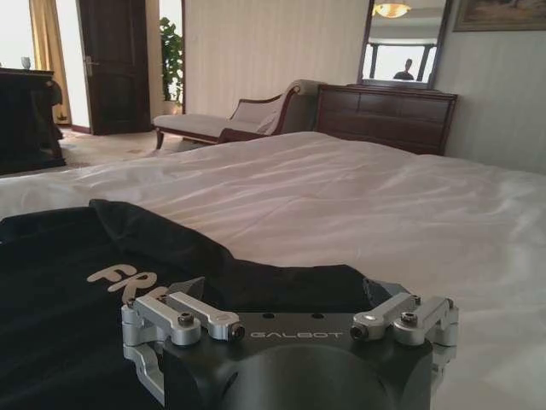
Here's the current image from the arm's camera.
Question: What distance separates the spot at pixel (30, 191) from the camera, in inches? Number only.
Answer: 23.0

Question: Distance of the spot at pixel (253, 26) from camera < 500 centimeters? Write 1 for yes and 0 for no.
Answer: 1

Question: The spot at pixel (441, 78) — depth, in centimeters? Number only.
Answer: 296.8

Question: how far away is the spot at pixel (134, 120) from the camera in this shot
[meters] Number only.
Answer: 4.852

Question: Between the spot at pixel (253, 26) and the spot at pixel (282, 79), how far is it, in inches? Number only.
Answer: 27.5

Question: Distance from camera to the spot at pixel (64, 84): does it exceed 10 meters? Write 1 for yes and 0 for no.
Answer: 0

